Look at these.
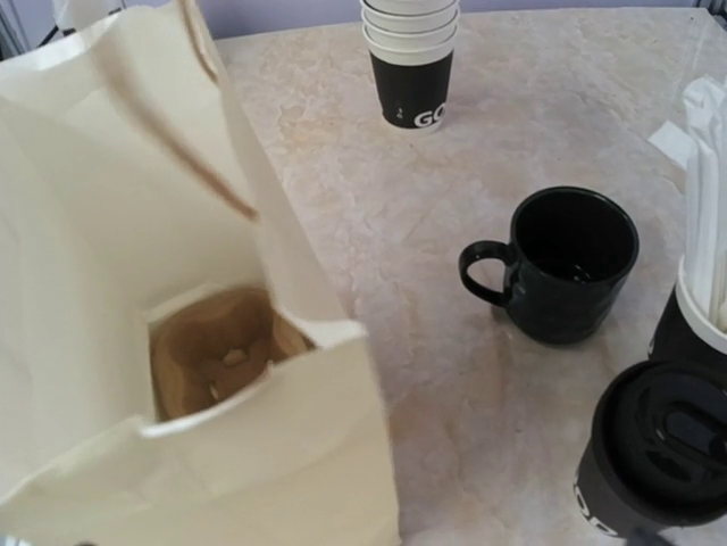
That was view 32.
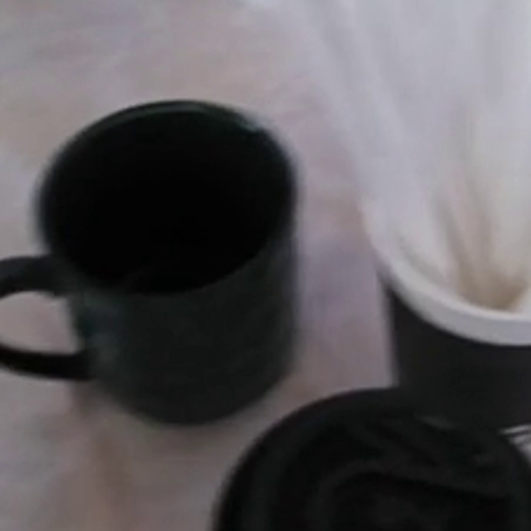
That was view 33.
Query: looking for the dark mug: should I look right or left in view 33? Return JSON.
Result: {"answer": "left"}
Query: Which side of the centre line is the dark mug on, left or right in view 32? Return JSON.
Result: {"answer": "right"}
